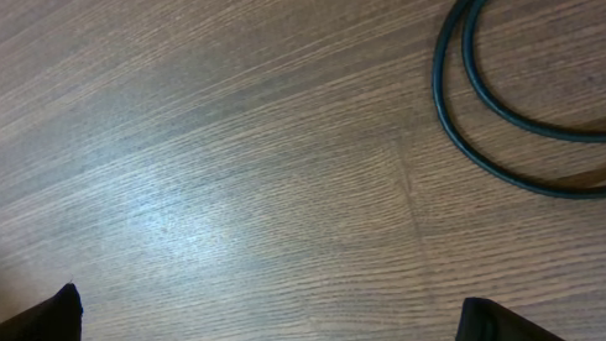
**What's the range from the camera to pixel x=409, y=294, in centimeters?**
About 23.0 centimeters

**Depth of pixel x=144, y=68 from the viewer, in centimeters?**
About 28.2 centimeters

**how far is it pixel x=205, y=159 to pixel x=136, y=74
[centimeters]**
About 8.6 centimeters

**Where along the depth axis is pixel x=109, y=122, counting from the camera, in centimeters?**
About 29.3 centimeters

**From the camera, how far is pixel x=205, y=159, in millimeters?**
About 268 millimeters

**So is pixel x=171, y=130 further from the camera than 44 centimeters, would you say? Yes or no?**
No

